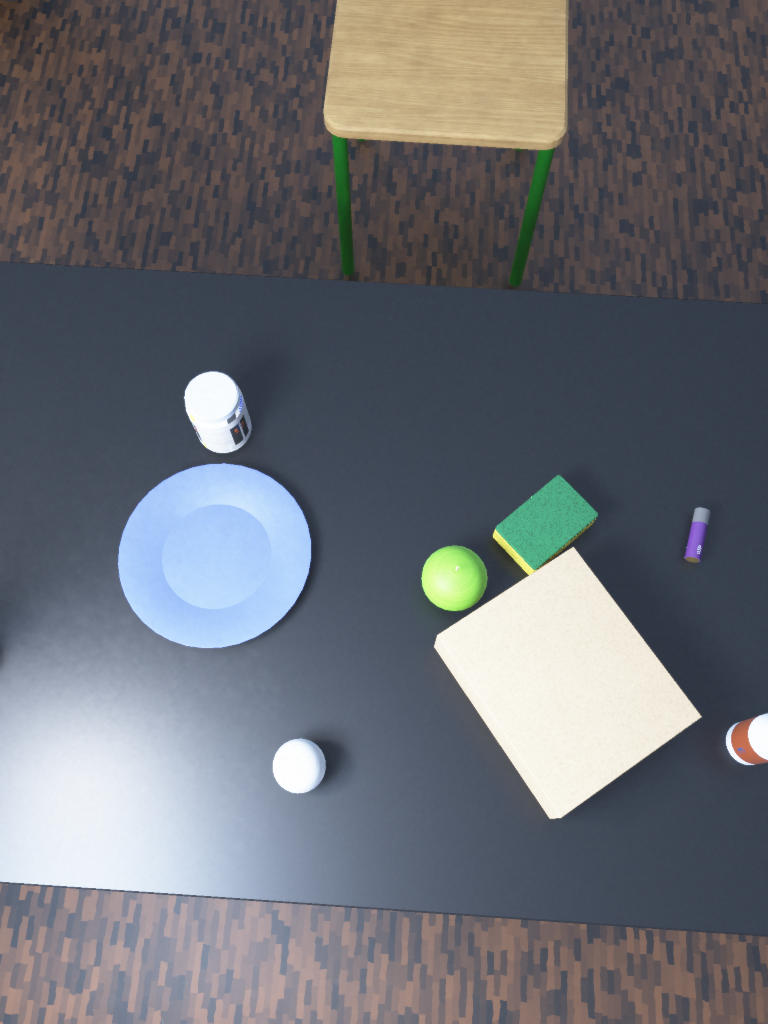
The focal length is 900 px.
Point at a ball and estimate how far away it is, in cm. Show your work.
Position in the image: (299, 765)
Edge pixels: (299, 739), (299, 792)
Size in pixels = 792 - 739 = 53 px
True size ≈ 5.4 cm
Depth = focal length * true size / size in pixels = 900 * 5.4 / 53 = 91.7 cm
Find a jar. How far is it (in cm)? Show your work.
Position in the image: (218, 412)
Edge pixels: (192, 422), (244, 401)
Size in pixels = sqrt((244 - 192)^2 + (422 - 401)^2) = 56 px
True size ≈ 6.5 cm
Depth = focal length * true size / size in pixels = 900 * 6.5 / 56 = 104.5 cm
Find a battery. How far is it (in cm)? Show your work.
Position in the image: (697, 535)
Edge pixels: (692, 561), (702, 508)
Size in pixels = sqrt((702 - 692)^2 + (561 - 508)^2) = 54 px
True size ≈ 6.8 cm
Depth = focal length * true size / size in pixels = 900 * 6.8 / 54 = 113.3 cm
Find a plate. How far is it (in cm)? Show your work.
Position in the image: (214, 555)
Edge pixels: (119, 556), (310, 556)
Size in pixels = 310 - 119 = 191 px
True size ≈ 22.6 cm
Depth = focal length * true size / size in pixels = 900 * 22.6 / 191 = 106.5 cm
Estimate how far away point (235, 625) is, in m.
1.038
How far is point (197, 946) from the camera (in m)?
1.575
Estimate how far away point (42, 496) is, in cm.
110.4
